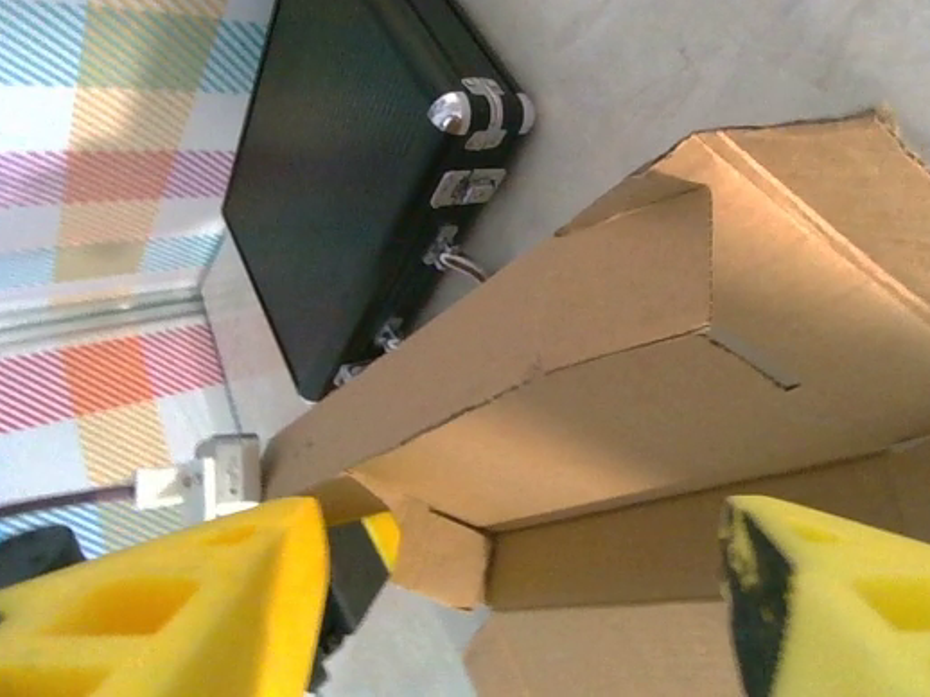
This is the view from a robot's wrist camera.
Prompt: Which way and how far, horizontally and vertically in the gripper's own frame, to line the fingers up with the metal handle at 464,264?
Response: Left 0.031 m, then down 0.112 m.

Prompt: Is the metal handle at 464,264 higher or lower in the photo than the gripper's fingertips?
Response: Higher.

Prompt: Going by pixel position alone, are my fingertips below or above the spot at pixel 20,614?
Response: Above.

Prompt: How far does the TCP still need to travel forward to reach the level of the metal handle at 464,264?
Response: About 0.310 m.

